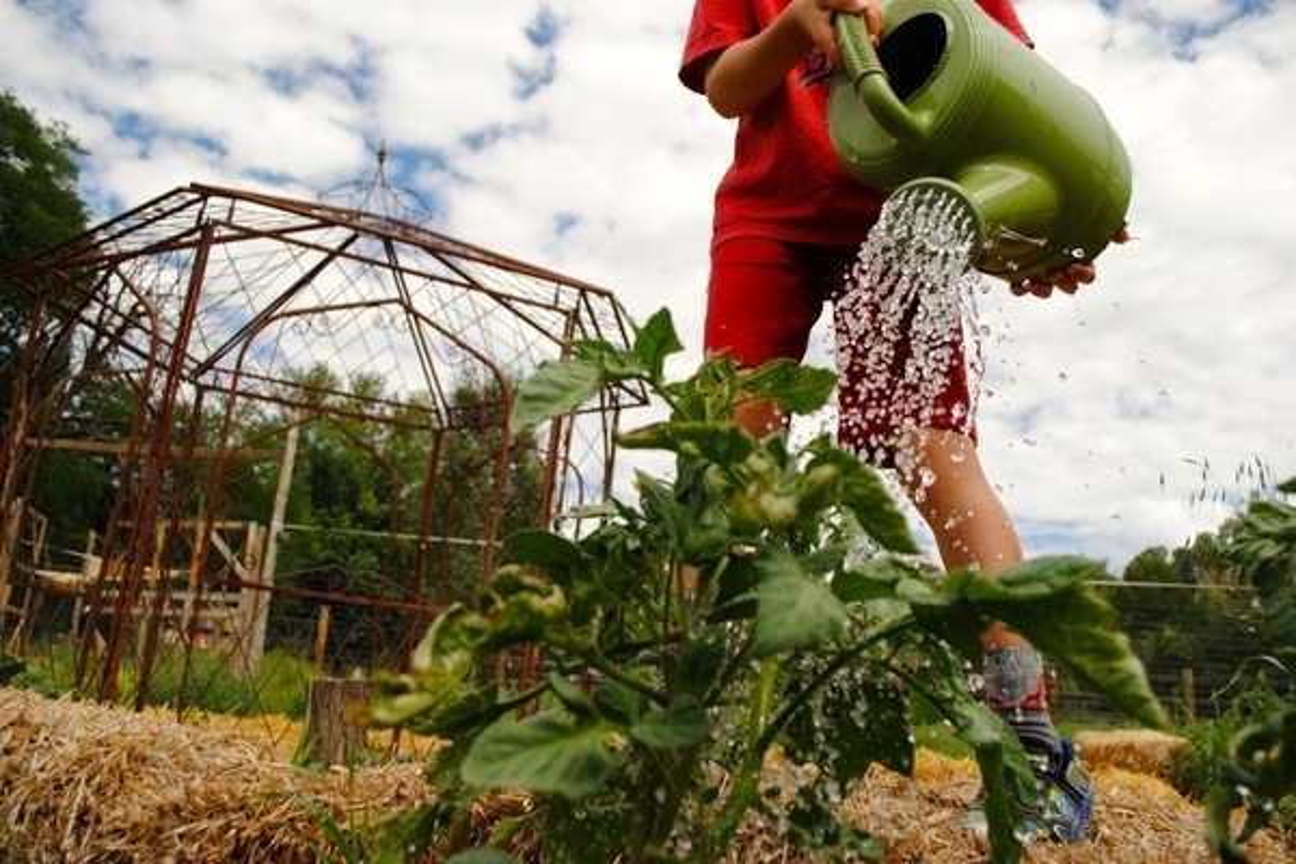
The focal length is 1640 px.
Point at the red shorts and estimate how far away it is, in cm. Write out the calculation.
Position in the image: (785, 320)
Opposite edges: (711, 255), (973, 435)
Apparent span = √((973 - 711)² + (435 - 255)²) = 318 px
Physical span ≈ 34.0 cm
Depth = focal length × physical span / apparent span = 1640 × 34.0 / 318 = 175.3 cm
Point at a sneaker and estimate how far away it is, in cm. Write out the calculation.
Position in the image: (1050, 800)
Opposite edges: (968, 830), (1091, 783)
Apparent span = √((1091 - 968)² + (830 - 783)²) = 132 px
Physical span ≈ 12.6 cm
Depth = focal length × physical span / apparent span = 1640 × 12.6 / 132 = 156.5 cm
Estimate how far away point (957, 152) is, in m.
1.543
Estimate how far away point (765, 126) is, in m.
1.828
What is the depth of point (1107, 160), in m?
1.590
